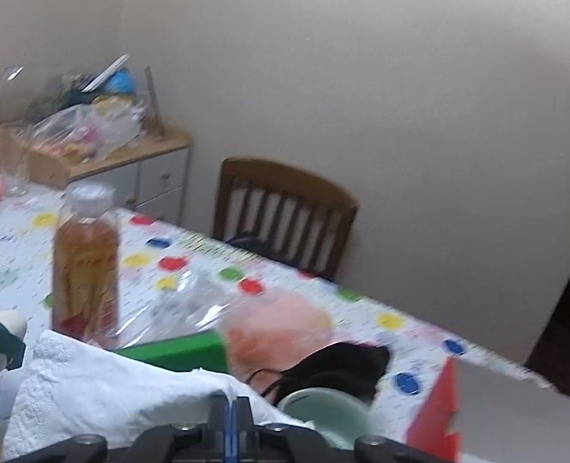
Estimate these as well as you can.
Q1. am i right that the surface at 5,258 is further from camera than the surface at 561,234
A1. Nope

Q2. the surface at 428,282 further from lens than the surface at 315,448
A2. Yep

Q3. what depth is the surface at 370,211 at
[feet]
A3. 4.4 ft

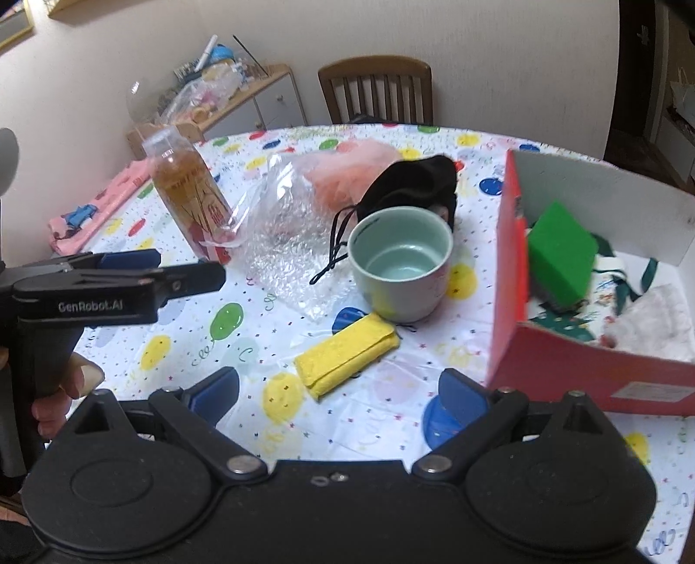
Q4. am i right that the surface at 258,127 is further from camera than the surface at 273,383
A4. Yep

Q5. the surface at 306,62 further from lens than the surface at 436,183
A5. Yep

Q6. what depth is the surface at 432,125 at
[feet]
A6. 3.3 ft

